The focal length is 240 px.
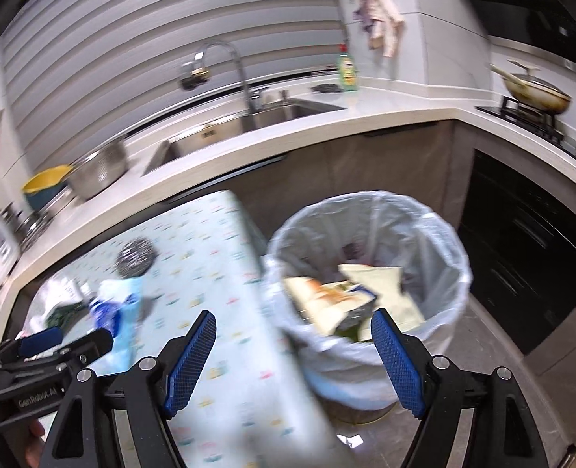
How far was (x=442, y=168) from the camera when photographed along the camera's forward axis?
2.433 ft

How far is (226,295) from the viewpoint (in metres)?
0.268

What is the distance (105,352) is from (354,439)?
2.812 ft

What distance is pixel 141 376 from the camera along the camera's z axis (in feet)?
0.199

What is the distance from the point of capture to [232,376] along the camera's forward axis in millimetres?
190

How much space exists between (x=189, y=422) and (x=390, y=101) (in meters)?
0.887

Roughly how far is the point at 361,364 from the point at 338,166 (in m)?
0.497

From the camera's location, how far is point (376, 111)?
1.828 ft

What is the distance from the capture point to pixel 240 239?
1.141 ft

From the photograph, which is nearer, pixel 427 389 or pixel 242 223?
pixel 427 389

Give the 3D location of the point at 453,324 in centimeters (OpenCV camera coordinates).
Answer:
(17.0, 8.9, 19.6)

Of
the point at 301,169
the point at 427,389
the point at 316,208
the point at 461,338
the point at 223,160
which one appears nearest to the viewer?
the point at 427,389

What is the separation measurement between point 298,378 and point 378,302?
169 mm

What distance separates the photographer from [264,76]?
0.926 meters

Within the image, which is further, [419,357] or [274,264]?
[274,264]

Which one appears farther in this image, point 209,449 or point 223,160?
point 223,160

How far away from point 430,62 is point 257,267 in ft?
3.031

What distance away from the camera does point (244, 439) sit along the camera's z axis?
143 millimetres

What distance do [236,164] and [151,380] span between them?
477 millimetres

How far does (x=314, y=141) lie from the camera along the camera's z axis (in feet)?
1.718

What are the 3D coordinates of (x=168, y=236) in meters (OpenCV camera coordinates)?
(-0.212, 0.002, 0.400)

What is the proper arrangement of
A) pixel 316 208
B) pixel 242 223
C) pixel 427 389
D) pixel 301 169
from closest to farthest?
pixel 427 389
pixel 316 208
pixel 242 223
pixel 301 169

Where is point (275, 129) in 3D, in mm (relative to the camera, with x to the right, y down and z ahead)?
(-29, -244, 535)
